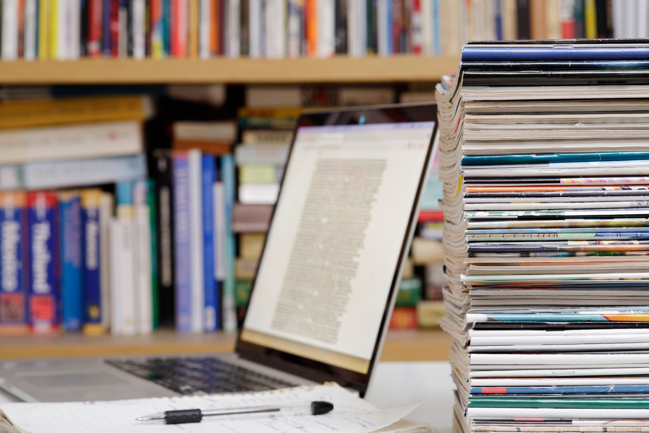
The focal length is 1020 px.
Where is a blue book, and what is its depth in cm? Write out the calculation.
Position in the image: (182, 241)
Edges: (179, 152), (184, 331)
Size in pixels = sqrt((184 - 179)**2 + (331 - 152)**2) = 179 px
Physical size ~ 21.6 cm
Depth = focal length * physical size / size in pixels = 1020 * 21.6 / 179 = 123.1 cm
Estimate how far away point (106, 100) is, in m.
1.237
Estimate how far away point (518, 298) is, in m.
0.606
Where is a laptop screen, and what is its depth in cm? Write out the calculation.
Position in the image: (337, 240)
Edges: (298, 355), (380, 123)
Size in pixels = sqrt((380 - 298)**2 + (355 - 123)**2) = 246 px
Physical size ~ 19.6 cm
Depth = focal length * physical size / size in pixels = 1020 * 19.6 / 246 = 81.3 cm
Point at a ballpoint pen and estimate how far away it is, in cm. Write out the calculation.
Position in the image: (237, 413)
Edges: (136, 418), (332, 407)
Size in pixels = sqrt((332 - 136)**2 + (418 - 407)**2) = 196 px
Physical size ~ 12.6 cm
Depth = focal length * physical size / size in pixels = 1020 * 12.6 / 196 = 65.6 cm
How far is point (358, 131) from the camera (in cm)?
84.5
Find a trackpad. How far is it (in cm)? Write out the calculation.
Position in the image: (71, 380)
Edges: (17, 374), (127, 382)
Size in pixels = sqrt((127 - 17)**2 + (382 - 374)**2) = 110 px
Physical size ~ 8.5 cm
Depth = focal length * physical size / size in pixels = 1020 * 8.5 / 110 = 78.8 cm
